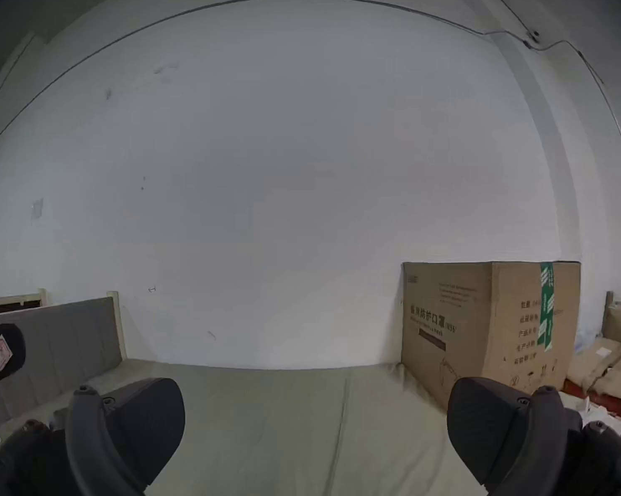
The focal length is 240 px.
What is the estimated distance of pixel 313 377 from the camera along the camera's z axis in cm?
92.9

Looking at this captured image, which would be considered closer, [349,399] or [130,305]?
[349,399]

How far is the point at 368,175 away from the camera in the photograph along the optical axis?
3.608ft

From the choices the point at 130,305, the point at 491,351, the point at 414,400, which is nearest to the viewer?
the point at 491,351

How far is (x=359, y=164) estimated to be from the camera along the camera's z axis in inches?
43.39

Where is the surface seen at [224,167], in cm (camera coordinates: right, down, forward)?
(-42.0, -40.2, 109.2)

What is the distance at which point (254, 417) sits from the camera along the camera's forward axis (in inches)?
24.20

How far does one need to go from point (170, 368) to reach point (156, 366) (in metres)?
0.092

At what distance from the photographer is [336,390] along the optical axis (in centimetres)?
80.6

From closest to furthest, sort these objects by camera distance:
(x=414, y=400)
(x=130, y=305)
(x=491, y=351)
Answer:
(x=491, y=351), (x=414, y=400), (x=130, y=305)

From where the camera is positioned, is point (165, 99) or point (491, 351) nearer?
point (491, 351)

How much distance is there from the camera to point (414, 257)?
1082 millimetres

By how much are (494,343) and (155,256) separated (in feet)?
4.690

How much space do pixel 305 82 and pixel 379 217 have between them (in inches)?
33.62

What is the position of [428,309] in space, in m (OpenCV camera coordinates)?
(0.454, 0.227, 0.816)

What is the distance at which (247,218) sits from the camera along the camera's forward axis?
1079 millimetres

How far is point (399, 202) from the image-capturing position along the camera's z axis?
1.094m

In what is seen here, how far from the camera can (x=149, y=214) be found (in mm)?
1070

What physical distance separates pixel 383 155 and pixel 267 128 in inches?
23.55

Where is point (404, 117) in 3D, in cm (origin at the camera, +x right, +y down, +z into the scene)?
(50.7, -72.6, 111.7)

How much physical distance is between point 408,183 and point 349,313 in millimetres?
701

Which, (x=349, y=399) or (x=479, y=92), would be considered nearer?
(x=349, y=399)

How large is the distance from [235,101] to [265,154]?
1.313 feet
